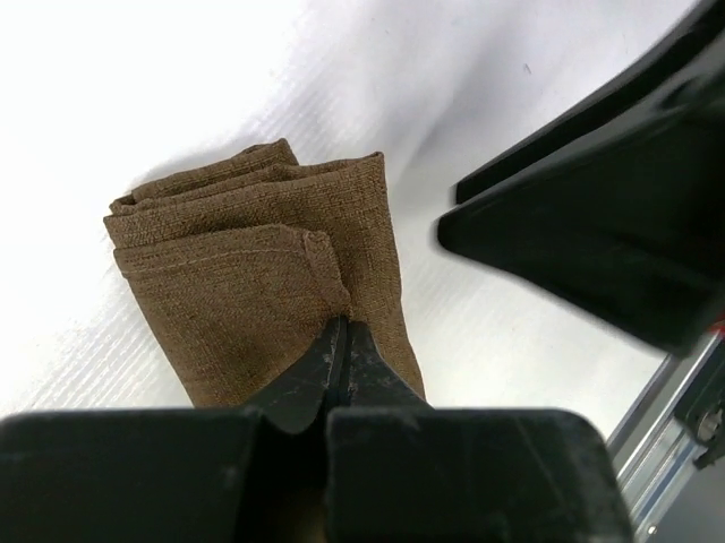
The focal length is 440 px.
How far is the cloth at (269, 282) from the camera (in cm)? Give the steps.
Physical size ≈ 9.1 cm
Edge pixels: (140, 305), (396, 260)
Apparent size = sqrt((396 - 140)^2 + (305 - 260)^2) = 260 px
Depth = focal length * physical size / apparent size = 440 * 9.1 / 260 = 15.4 cm
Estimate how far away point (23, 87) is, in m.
0.136
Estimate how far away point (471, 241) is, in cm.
14.0
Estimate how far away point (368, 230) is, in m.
0.157
